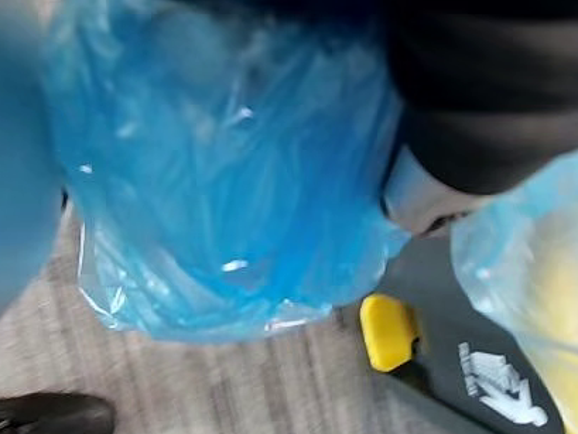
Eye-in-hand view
Q: checking depth order, the spot at (x=563, y=154) or the spot at (x=69, y=359) nearer the camera? Tell me briefly.
A: The closer one is the spot at (x=563, y=154).
Q: How far away does the spot at (x=45, y=94) sit from the point where this was shot in m? Tell me briefly.
A: It's 0.089 m away.
Q: How far away from the viewer does the spot at (x=474, y=397) sit in m? Tell me briefly.
A: That's 0.494 m.
